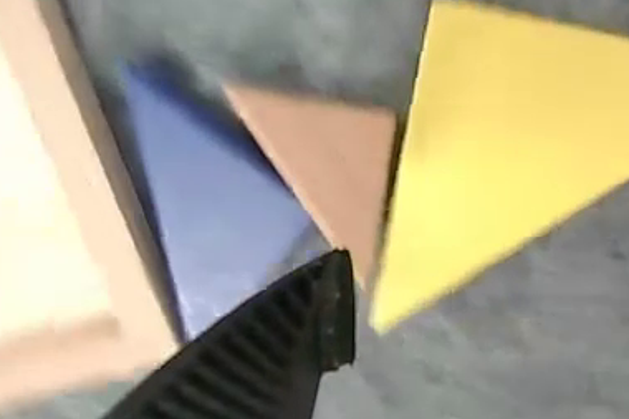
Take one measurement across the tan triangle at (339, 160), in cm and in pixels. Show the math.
Real size ≈ 2.6 cm
Opposite edges: (295, 192), (398, 119)
Size in the image = √((398 − 295)² + (192 − 119)²) = 126 px
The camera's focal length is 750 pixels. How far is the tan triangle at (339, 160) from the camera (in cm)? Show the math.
Distance = focal length × real size / size in the image = 750 × 2.6 / 126 = 15.5 cm
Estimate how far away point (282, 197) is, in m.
0.157
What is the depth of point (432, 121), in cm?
15.0
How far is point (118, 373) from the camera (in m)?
0.179
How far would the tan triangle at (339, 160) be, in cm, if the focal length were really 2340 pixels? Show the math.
Distance = focal length × real size / size in the image = 2340 × 2.6 / 126 = 48.3 cm
